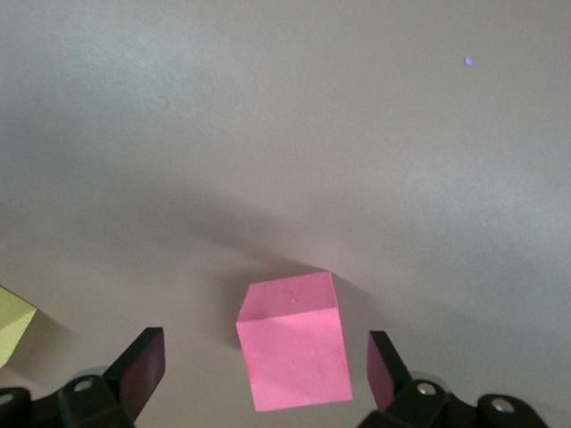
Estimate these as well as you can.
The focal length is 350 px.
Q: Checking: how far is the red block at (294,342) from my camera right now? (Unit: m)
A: 0.198 m
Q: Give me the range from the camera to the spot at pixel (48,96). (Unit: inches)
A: 9.3 in
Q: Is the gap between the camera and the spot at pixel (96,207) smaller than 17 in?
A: yes
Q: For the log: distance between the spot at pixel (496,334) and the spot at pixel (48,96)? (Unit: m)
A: 0.361 m
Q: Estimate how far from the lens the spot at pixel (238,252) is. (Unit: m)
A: 0.250 m
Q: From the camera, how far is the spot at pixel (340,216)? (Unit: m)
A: 0.241 m
